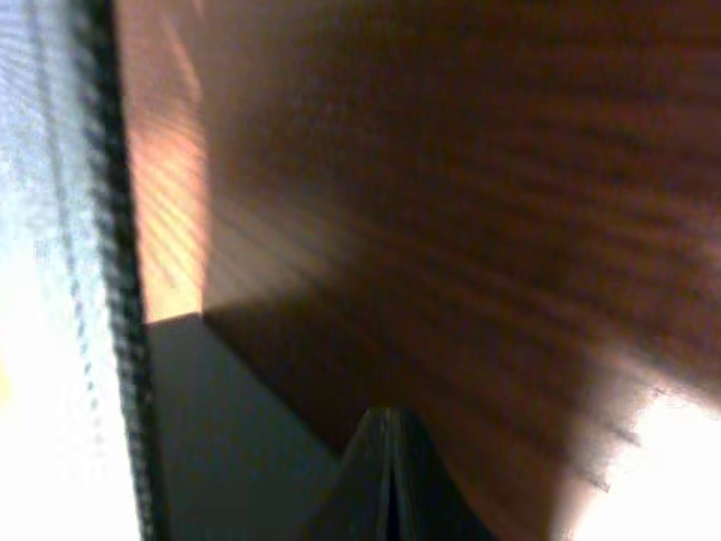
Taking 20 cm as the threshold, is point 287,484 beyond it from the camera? no
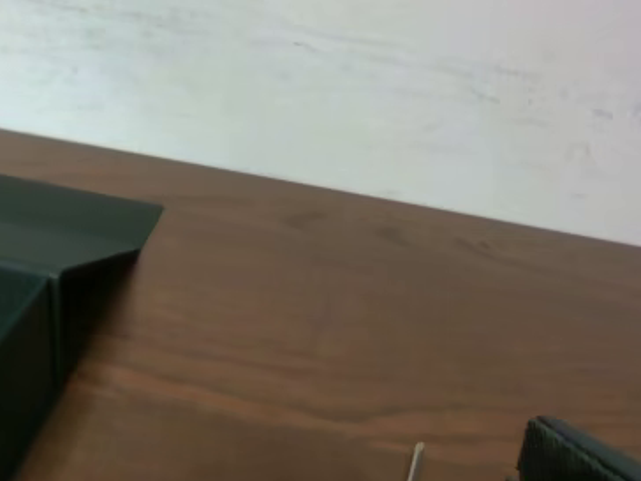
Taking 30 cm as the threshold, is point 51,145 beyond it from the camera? yes
